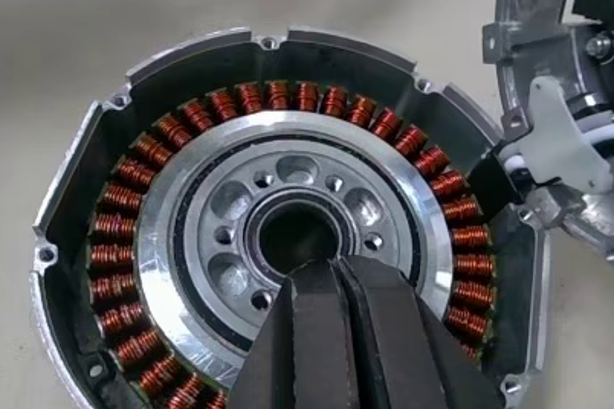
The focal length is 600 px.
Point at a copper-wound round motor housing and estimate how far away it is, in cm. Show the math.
Location: (248, 156)
Edge pixels: (36, 312), (510, 186)
Size in the image = sqrt((510 - 36)^2 + (312 - 186)^2) = 490 px
True size: about 9.1 cm
Depth = focal length * true size / size in the image = 600 * 9.1 / 490 = 11.1 cm
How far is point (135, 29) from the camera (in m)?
0.170
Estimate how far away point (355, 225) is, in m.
0.115
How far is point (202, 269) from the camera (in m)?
0.108
